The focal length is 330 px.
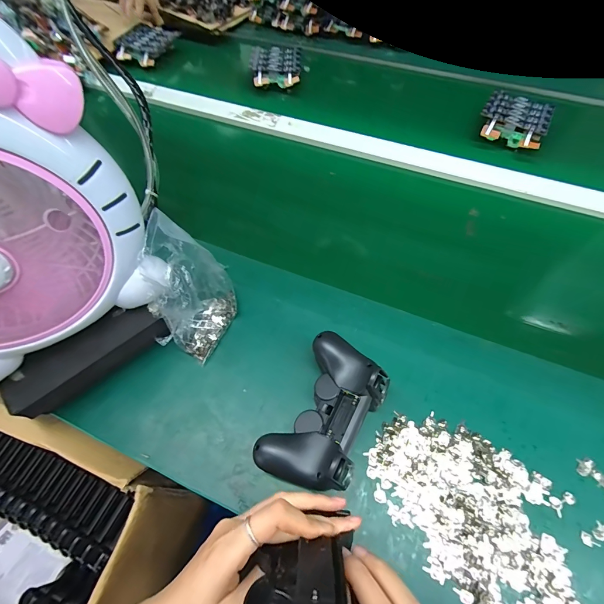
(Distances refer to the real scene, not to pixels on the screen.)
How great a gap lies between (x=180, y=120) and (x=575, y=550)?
720 mm

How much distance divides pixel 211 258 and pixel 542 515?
0.453m

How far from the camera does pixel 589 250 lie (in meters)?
0.784

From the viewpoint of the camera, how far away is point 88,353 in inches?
13.87

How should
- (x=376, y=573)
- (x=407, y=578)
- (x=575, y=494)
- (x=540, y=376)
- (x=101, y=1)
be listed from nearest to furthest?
1. (x=376, y=573)
2. (x=407, y=578)
3. (x=575, y=494)
4. (x=540, y=376)
5. (x=101, y=1)

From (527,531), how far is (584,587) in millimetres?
57

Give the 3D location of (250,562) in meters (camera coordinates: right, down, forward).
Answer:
(-0.036, 0.181, 0.228)

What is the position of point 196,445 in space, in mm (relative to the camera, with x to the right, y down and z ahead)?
(-116, 158, 360)

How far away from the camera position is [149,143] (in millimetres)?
477

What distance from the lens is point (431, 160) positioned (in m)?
0.814

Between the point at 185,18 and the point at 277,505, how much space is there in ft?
3.659

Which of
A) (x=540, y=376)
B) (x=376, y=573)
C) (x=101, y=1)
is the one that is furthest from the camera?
(x=101, y=1)

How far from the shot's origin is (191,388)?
392mm

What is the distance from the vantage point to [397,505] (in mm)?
327

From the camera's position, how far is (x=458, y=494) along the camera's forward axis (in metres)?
0.330

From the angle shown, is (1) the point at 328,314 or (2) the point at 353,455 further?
(1) the point at 328,314

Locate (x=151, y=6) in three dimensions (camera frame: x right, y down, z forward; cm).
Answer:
(-38.7, -76.0, 84.1)

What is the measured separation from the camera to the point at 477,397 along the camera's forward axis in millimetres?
386

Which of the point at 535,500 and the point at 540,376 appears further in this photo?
the point at 540,376

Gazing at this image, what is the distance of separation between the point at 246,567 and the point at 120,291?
27.2 cm

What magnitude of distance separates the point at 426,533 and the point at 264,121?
722mm

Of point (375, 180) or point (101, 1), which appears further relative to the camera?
point (101, 1)

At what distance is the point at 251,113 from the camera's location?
68.7 centimetres
